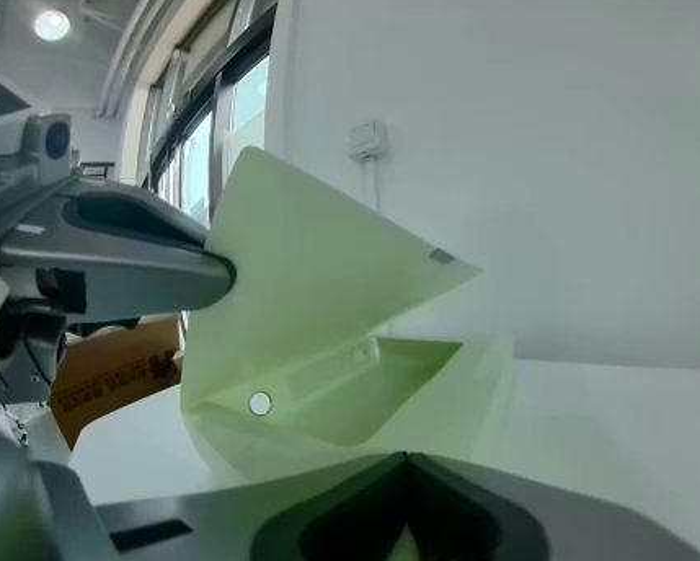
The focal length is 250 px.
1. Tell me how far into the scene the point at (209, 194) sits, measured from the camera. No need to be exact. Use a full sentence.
The distance between the lens and the point at (209, 194) is 161 centimetres.
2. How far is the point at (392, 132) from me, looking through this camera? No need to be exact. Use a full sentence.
From where the picture was taken, the point at (392, 132) is about 55 centimetres away.
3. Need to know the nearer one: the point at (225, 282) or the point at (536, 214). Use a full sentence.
In this photo, of the point at (225, 282) and the point at (536, 214), the one closer to the camera is the point at (225, 282).
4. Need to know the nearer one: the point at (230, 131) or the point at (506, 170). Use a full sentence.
Of the point at (230, 131) and the point at (506, 170), the shallower in depth is the point at (506, 170).
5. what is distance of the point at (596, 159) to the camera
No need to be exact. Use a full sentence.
The point at (596, 159) is at a depth of 30 centimetres.
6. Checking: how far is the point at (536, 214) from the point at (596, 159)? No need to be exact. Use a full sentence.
The vector from the point at (536, 214) to the point at (596, 159) has a length of 16 centimetres.
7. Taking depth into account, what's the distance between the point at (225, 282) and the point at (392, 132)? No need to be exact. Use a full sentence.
distance from the point at (225, 282) to the point at (392, 132) is roughly 57 centimetres
